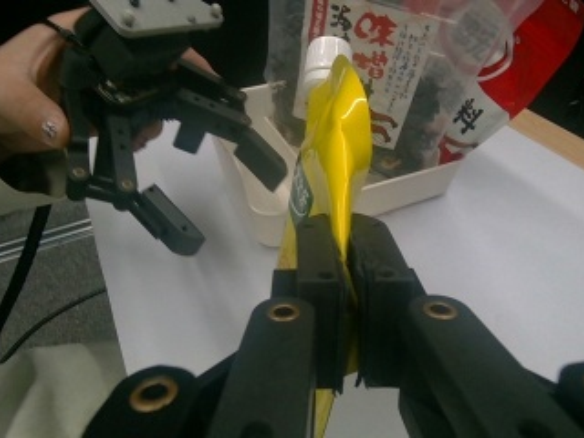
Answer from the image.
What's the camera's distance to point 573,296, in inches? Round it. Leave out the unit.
13
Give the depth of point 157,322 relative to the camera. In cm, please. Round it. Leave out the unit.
31
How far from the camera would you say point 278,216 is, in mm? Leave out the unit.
321
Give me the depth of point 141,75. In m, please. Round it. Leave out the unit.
0.22
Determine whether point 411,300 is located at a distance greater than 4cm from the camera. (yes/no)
yes
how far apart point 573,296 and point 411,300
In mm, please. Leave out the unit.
326
